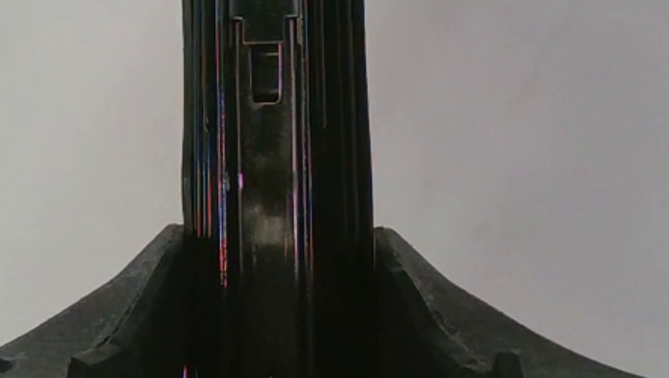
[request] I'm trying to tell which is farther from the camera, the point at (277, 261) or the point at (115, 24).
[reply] the point at (115, 24)
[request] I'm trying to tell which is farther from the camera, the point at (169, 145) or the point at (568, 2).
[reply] the point at (568, 2)
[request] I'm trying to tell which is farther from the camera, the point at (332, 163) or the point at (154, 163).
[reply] the point at (154, 163)
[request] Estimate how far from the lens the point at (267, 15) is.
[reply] 12 cm
